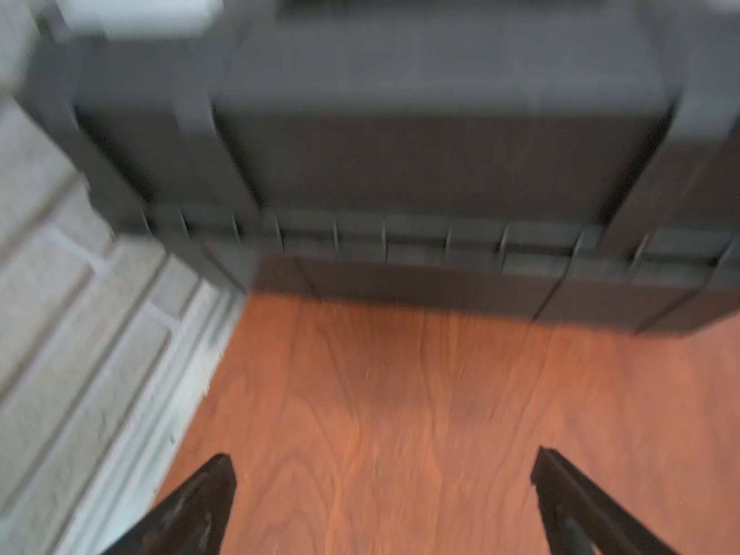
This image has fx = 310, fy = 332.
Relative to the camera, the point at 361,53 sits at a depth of 12.9 cm.
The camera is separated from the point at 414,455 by 21.2 cm.
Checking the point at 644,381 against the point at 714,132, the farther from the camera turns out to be the point at 644,381.
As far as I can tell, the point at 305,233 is 17.9 cm from the camera.
